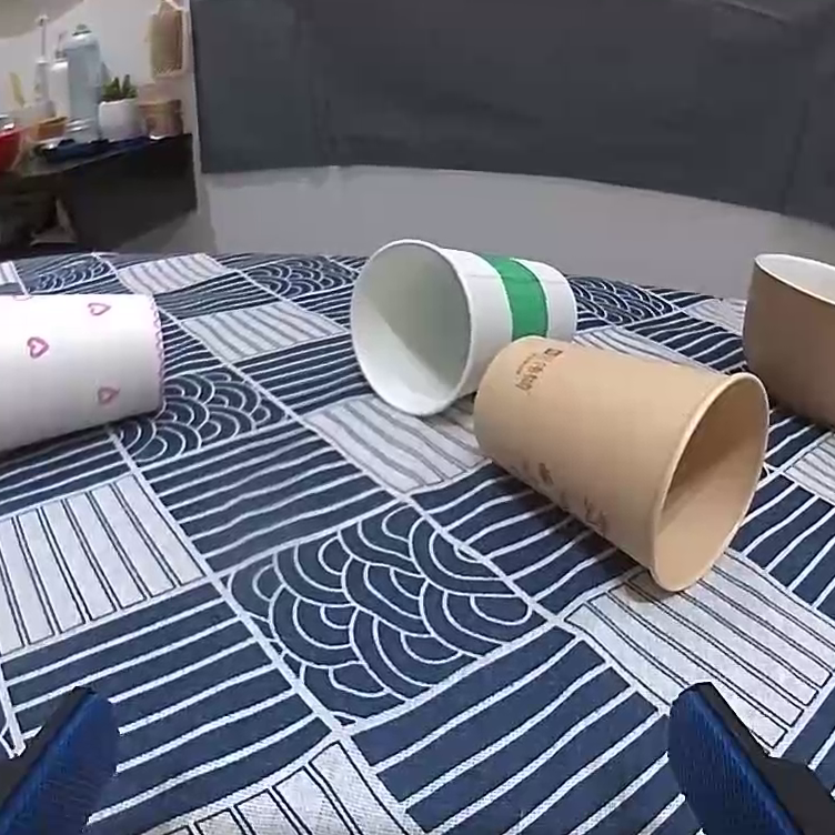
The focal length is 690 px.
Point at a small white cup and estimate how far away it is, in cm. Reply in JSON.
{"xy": [431, 315], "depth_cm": 32.2}
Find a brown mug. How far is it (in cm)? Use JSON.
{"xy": [832, 341], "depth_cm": 26.3}
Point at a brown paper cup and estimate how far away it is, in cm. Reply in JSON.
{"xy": [647, 451], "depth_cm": 17.6}
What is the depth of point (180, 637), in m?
0.188
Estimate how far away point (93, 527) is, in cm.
22.9
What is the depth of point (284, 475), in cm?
25.6
